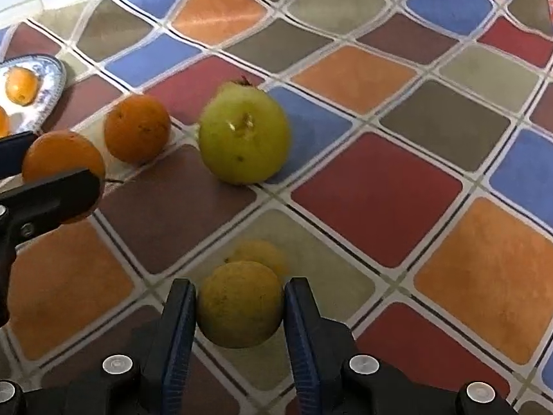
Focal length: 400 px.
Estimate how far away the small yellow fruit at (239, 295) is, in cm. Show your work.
Physical size ~ 2.7 cm
Opposite edges: (239, 260), (239, 347)
Apparent size = 347 - 260 = 87 px
Distance = focal length * physical size / apparent size = 400 * 2.7 / 87 = 12.4 cm
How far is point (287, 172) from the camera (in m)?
0.21
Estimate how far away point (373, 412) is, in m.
0.06
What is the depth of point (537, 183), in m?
0.18
